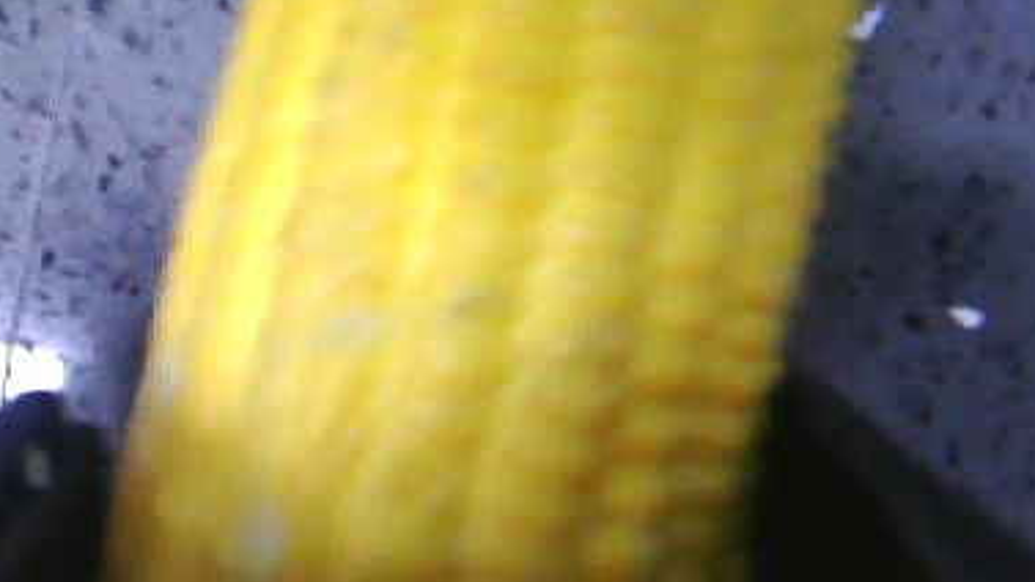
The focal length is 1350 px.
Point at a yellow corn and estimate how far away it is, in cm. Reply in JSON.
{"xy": [426, 547], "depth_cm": 9.1}
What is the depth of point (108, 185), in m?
0.137
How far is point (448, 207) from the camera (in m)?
0.094
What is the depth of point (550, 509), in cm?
8.5
